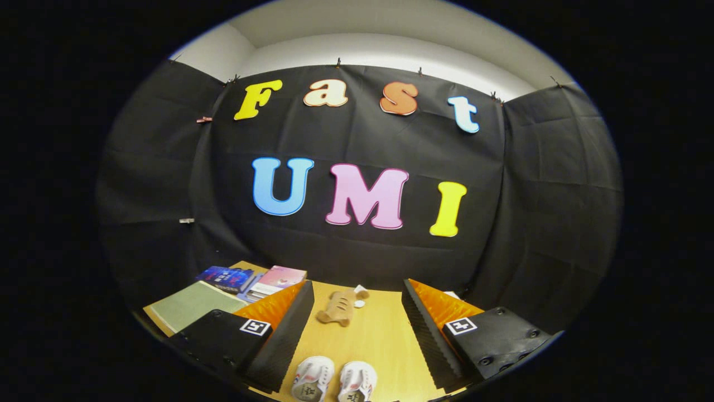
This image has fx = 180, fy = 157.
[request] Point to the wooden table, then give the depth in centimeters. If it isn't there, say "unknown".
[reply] (x=379, y=335), 44.2 centimeters
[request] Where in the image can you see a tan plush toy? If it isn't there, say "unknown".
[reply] (x=338, y=307)
